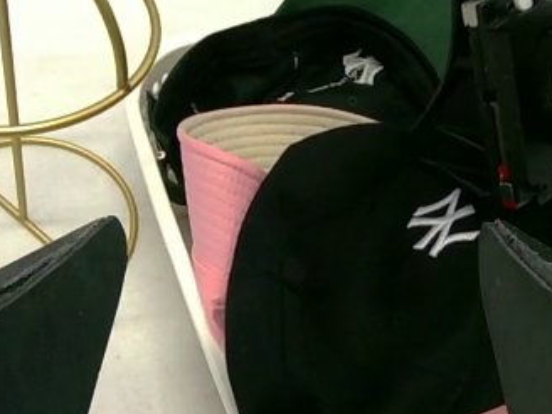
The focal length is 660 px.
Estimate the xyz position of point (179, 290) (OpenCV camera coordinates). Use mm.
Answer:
(-63, 54, 449)

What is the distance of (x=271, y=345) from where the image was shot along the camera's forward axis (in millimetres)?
295

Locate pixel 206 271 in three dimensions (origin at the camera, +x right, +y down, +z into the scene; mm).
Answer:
(-34, 32, 340)

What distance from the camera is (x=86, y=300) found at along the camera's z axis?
0.432 feet

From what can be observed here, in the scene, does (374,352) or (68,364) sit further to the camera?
(374,352)

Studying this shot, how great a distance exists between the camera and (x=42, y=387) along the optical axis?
0.114m

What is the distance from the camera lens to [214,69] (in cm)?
44.6

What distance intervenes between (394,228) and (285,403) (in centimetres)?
11.1

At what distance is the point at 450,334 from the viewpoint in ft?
1.001

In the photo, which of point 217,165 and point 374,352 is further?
point 217,165

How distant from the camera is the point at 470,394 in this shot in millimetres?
312

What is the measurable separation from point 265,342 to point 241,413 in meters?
0.031

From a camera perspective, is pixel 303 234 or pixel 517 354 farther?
pixel 303 234

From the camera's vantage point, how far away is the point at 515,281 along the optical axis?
0.122 m

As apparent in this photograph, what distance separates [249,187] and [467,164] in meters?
0.109

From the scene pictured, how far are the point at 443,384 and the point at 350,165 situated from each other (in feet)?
0.394

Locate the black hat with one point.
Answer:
(364, 317)

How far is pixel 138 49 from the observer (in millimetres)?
565
